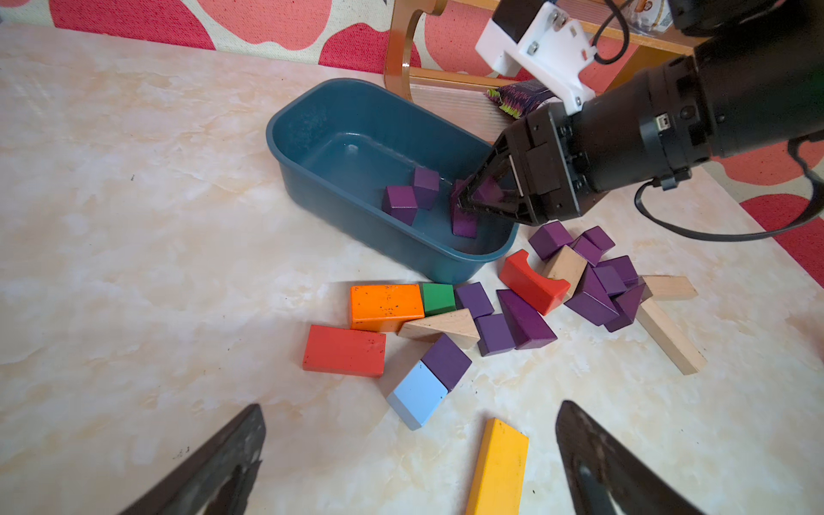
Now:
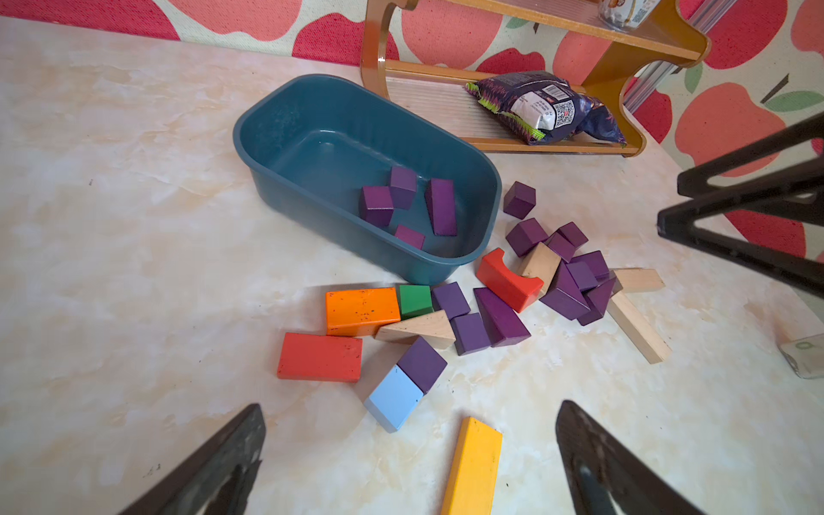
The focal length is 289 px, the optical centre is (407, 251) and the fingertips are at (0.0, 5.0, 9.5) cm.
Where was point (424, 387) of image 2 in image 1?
[448, 385]
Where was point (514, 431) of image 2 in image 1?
[540, 436]
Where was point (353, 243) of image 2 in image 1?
[377, 241]
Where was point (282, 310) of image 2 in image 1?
[307, 303]
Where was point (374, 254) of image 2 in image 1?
[397, 252]
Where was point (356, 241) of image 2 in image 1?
[381, 239]
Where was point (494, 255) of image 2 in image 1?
[517, 256]
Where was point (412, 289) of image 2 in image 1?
[435, 288]
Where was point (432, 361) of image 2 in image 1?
[456, 358]
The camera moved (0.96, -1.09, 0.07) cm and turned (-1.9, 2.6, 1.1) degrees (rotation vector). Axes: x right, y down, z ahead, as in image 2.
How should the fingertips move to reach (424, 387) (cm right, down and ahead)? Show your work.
Same point in image 1: (448, 385)
Lens distortion: small
With the camera's turn undone = (448, 385) rotated by (1.9, -2.6, -1.1) degrees = (437, 372)
Parallax in y = 372 - 387 = -15 px
Pixels from centre = 372 - 251 = 121 px
Depth = (focal length · move down - pixels from centre · move ahead) / parallax = (289 · (-1.09) - 121 · 0.07) / (-15) = (-315.01 - 8.47) / (-15) = -323.48 / (-15) = 21.6 cm
Right of the camera ≈ 1.3 cm
Down from the camera ≈ 9.5 cm
Offset = (right, down, depth) - fingertips = (1.3, 9.5, 21.6) - (0.0, 5.0, 9.5) = (1.3, 4.5, 12.1) cm
Between the fingers? no
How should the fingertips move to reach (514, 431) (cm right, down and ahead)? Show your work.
Same point in image 1: (540, 436)
Lens distortion: small
With the camera's turn undone = (540, 436) rotated by (1.9, -2.6, -1.1) degrees = (525, 417)
Parallax in y = 417 - 431 = -14 px
Pixels from centre = 417 - 251 = 166 px
Depth = (focal length · move down - pixels from centre · move ahead) / parallax = (289 · (-1.09) - 166 · 0.07) / (-14) = (-315.01 - 11.62) / (-14) = -326.63 / (-14) = 23.3 cm
Right of the camera ≈ 8.7 cm
Down from the camera ≈ 13.6 cm
Offset = (right, down, depth) - fingertips = (8.7, 13.6, 23.3) - (0.0, 5.0, 9.5) = (8.7, 8.6, 13.8) cm
Between the fingers? no
